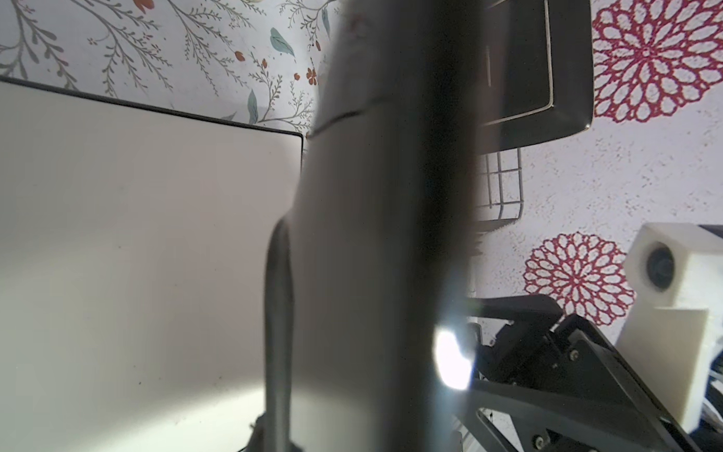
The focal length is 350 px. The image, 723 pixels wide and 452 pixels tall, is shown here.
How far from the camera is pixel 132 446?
0.184m

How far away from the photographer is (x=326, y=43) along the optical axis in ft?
1.273

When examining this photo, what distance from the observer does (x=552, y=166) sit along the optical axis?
76.1cm

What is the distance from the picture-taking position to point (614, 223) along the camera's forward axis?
2.347 feet

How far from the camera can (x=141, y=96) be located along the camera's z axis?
0.213m

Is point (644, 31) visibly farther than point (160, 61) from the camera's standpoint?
Yes

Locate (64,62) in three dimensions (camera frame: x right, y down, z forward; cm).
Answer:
(-16.9, -8.8, 17.7)

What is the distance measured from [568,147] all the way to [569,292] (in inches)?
10.20

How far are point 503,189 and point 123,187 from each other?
2.421ft

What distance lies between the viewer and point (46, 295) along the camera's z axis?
6.14 inches

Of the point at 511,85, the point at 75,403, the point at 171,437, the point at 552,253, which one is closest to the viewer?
the point at 75,403

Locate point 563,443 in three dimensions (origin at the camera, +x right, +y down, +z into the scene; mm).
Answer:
(97, 101, 188)

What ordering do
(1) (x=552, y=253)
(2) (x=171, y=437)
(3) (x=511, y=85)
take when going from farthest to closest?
(1) (x=552, y=253) > (3) (x=511, y=85) > (2) (x=171, y=437)

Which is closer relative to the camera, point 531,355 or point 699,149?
point 531,355

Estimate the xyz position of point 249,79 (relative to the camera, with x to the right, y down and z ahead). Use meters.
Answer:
(-0.098, -0.117, 0.292)

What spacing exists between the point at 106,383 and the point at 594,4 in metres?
0.900

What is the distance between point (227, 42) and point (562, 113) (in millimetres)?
389

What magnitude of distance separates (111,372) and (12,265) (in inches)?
3.01

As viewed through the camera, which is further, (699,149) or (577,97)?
(699,149)

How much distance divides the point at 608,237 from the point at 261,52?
692 millimetres

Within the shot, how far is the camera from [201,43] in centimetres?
25.4

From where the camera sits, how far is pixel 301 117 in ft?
1.134

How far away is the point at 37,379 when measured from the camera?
0.488 feet
